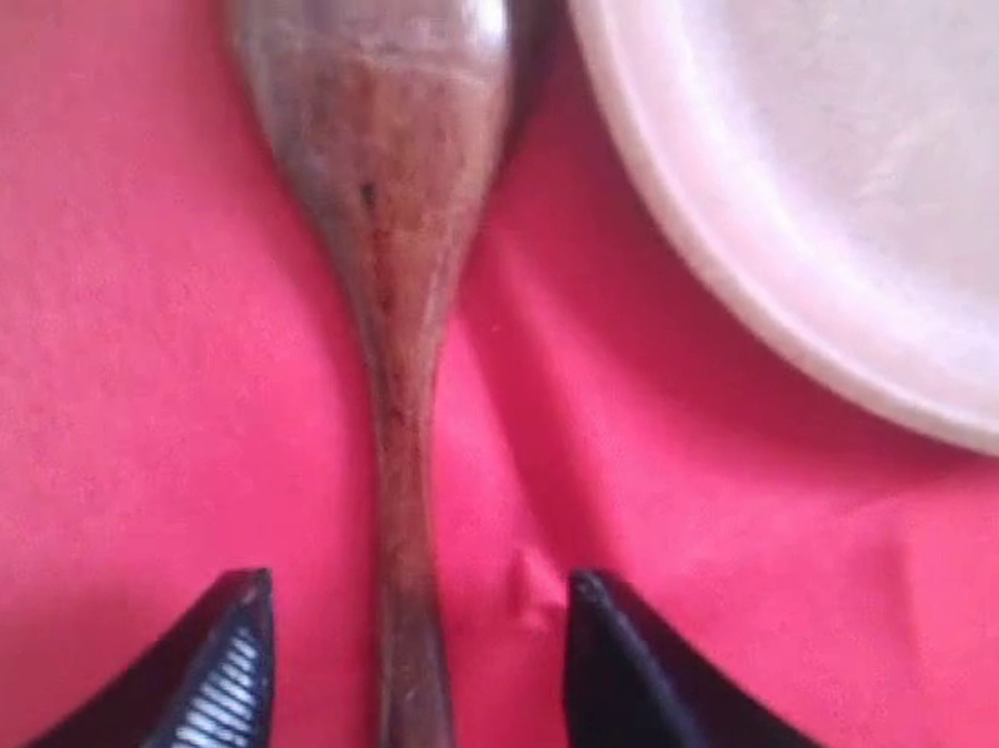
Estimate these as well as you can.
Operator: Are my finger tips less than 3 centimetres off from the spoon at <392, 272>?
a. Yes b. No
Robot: b
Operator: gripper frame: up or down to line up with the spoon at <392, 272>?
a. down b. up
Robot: b
